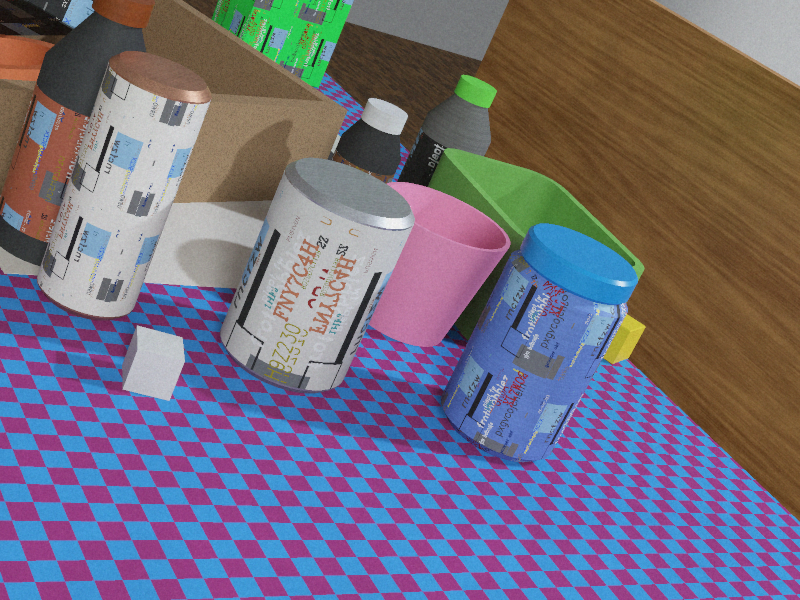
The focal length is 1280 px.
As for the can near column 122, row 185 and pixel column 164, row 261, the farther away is pixel column 164, row 261.
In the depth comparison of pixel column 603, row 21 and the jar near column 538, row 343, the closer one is the jar near column 538, row 343.
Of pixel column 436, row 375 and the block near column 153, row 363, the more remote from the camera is pixel column 436, row 375.
